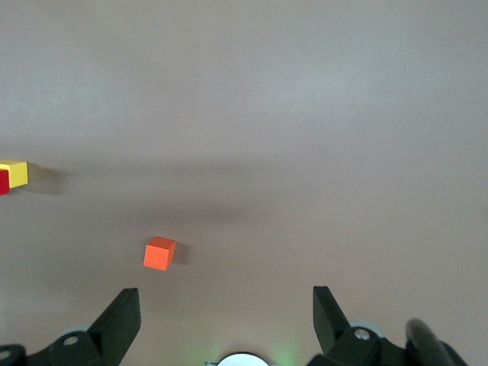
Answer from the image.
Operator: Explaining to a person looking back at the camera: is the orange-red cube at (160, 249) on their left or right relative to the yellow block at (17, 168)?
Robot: left
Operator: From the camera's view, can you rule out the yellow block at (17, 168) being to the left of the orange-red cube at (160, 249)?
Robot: no
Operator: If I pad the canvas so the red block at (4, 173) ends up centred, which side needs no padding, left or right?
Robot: right
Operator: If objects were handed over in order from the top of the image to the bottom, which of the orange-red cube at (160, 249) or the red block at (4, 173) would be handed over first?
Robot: the red block
